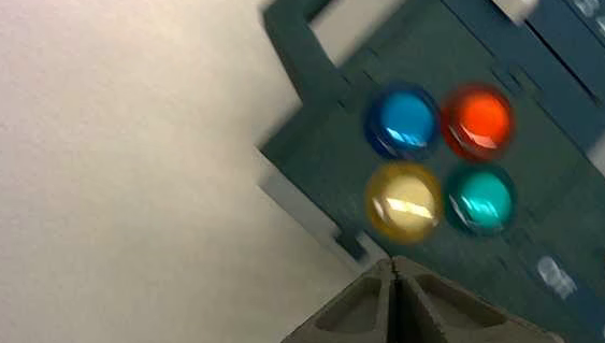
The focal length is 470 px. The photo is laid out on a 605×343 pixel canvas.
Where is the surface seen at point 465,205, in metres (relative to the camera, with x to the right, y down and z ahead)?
(0.069, 0.014, 0.189)

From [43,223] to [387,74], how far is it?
0.21m

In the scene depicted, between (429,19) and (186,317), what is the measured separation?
0.21 m

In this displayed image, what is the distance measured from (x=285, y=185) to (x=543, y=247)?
0.388ft

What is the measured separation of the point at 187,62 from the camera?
0.925ft

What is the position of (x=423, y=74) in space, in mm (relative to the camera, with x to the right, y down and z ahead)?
(52, -41, 194)

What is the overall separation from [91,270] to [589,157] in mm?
270

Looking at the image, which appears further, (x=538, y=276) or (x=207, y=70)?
(x=207, y=70)

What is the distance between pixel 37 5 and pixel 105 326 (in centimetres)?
18.3

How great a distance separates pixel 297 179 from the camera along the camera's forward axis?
0.19 meters

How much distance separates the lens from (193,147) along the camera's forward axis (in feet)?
0.92

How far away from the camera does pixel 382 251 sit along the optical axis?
0.635ft

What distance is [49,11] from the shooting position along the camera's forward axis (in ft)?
0.92

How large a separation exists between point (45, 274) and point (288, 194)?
170 millimetres

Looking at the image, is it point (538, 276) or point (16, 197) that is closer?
point (538, 276)

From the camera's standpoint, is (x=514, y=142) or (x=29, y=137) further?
(x=29, y=137)

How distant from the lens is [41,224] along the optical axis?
27.9cm

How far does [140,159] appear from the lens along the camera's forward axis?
11.03 inches

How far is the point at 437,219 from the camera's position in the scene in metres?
0.19

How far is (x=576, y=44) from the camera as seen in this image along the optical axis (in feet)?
0.65

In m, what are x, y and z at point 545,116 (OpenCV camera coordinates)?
(0.108, -0.025, 0.197)
